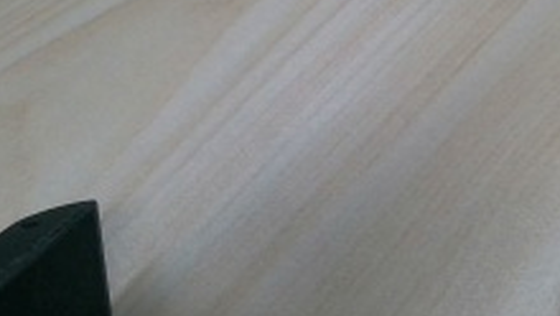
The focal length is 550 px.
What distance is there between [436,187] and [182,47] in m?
0.066

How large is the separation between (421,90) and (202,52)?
0.165 feet

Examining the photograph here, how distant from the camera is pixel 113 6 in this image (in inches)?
5.43

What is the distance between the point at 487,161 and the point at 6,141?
0.329ft

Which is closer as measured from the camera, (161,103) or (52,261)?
(52,261)

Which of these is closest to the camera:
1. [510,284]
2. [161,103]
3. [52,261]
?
[52,261]

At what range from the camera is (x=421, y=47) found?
0.412 ft

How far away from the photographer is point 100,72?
128 millimetres

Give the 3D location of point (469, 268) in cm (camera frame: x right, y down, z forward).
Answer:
(3.5, 2.1, 10.0)

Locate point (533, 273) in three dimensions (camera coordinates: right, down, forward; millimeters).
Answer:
(47, 22, 98)

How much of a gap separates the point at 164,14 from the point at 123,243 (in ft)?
0.189

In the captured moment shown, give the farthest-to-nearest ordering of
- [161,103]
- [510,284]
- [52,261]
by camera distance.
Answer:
[161,103]
[510,284]
[52,261]

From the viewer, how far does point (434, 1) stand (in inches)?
5.21

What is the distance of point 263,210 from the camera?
0.357 ft

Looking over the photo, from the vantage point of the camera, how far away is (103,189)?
113 millimetres

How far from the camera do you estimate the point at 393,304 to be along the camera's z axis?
9.8 cm

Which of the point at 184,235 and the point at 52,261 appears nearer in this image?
the point at 52,261

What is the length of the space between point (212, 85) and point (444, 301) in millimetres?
67

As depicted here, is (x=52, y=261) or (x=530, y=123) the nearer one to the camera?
(x=52, y=261)

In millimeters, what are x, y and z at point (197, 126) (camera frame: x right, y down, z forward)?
(-17, -7, 119)

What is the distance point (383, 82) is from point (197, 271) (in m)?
0.057

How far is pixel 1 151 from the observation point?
119 millimetres

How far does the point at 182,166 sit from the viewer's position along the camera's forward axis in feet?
0.376
